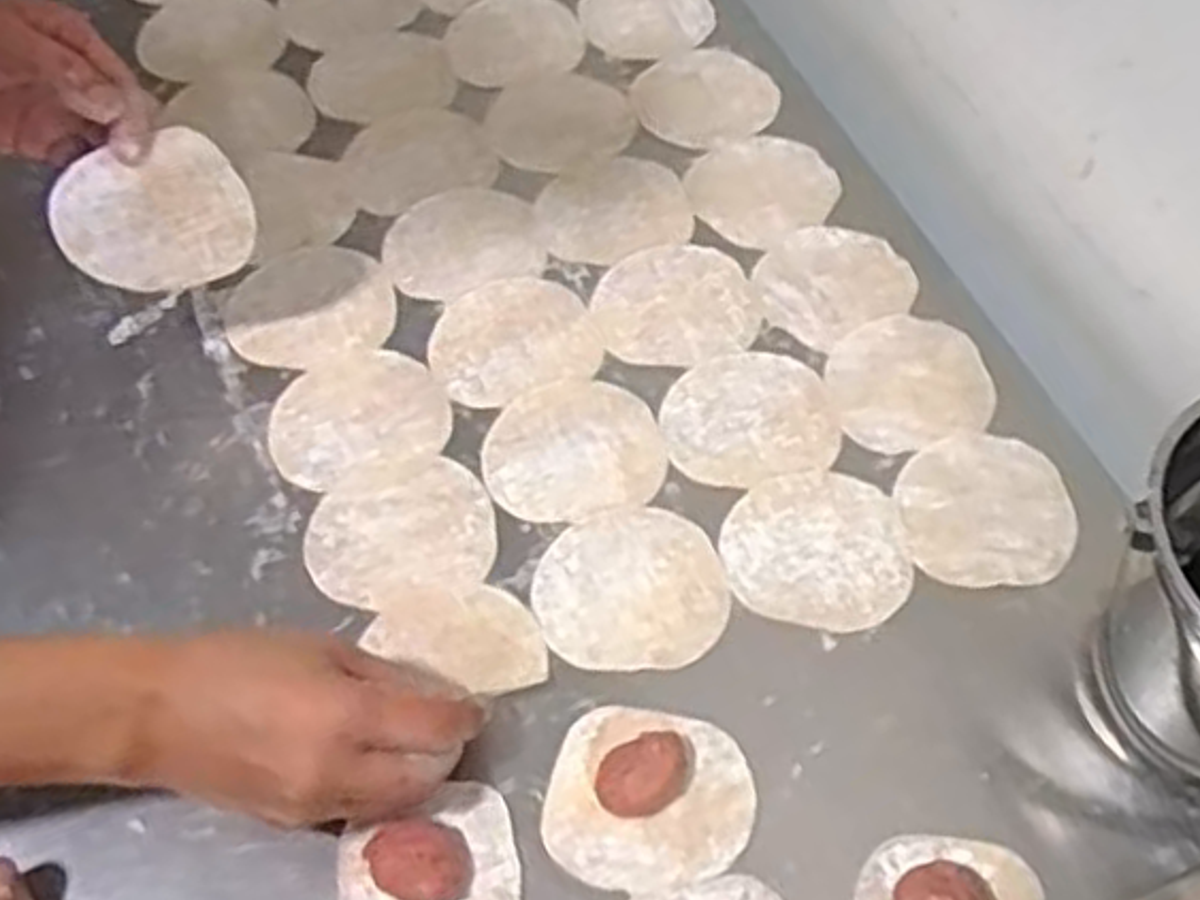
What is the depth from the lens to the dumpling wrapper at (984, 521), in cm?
62.1
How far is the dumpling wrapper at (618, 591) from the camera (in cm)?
59.3
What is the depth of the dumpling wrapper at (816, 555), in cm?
60.8
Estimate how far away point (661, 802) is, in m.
0.524
